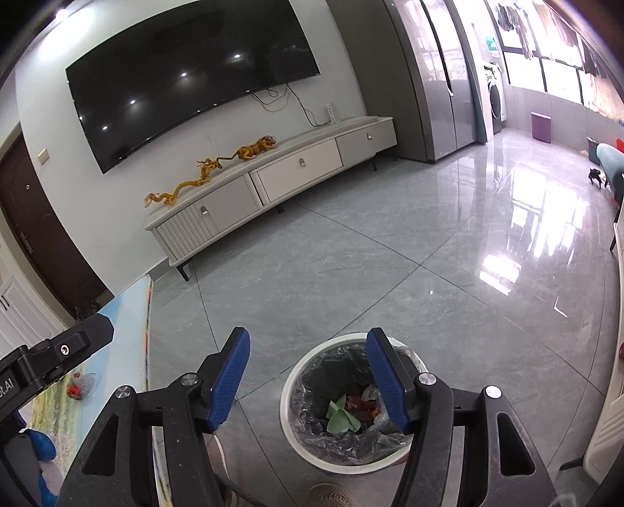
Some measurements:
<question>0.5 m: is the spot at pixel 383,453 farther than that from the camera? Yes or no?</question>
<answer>No</answer>
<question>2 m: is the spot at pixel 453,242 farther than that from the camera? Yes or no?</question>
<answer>No</answer>
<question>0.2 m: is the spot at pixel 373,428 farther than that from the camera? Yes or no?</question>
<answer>Yes</answer>
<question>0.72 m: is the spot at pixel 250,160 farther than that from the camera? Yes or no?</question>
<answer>Yes</answer>
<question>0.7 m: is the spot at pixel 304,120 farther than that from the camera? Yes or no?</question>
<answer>Yes</answer>
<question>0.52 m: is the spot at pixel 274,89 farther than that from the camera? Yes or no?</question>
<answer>Yes</answer>
